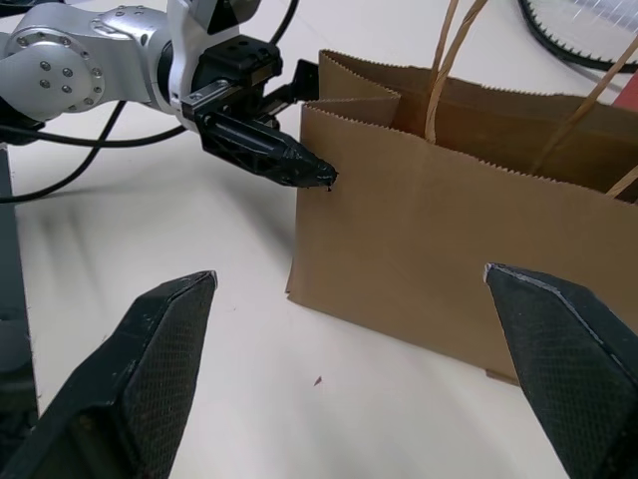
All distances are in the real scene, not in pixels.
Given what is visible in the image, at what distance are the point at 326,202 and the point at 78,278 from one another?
19.6 centimetres

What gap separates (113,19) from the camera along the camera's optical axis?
0.232 m

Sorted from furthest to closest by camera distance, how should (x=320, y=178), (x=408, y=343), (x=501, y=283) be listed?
1. (x=408, y=343)
2. (x=320, y=178)
3. (x=501, y=283)

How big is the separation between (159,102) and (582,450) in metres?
0.261

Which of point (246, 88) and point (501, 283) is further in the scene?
point (246, 88)

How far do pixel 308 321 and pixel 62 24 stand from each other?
23.5cm

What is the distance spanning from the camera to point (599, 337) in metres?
0.063

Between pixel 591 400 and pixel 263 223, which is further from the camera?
pixel 263 223

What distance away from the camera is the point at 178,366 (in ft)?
0.248

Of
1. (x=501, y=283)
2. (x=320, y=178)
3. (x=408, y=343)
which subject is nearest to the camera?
(x=501, y=283)

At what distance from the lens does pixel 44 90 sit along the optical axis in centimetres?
23.6

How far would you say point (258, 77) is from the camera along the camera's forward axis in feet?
0.750

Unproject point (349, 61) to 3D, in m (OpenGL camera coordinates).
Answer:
(0.021, 0.107, -0.236)

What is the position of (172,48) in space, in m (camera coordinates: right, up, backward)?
(-0.082, 0.111, -0.227)

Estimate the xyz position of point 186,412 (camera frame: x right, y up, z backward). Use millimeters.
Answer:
(-27, -37, -83)

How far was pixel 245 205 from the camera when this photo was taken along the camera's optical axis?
1.076 ft

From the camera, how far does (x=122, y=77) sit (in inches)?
9.53

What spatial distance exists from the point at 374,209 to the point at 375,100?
58 millimetres

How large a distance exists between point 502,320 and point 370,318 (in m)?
0.166

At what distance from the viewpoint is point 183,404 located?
7.9 centimetres

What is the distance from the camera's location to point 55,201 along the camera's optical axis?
1.044 feet

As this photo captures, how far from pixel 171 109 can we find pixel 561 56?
548mm

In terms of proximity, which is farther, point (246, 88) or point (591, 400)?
point (246, 88)
